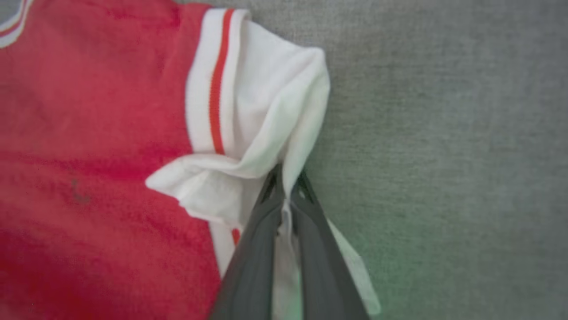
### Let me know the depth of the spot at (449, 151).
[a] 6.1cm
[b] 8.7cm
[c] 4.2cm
b

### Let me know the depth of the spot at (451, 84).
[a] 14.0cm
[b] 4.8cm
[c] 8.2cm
c

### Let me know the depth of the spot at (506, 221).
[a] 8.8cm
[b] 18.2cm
a

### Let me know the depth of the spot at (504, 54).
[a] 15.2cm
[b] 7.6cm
b

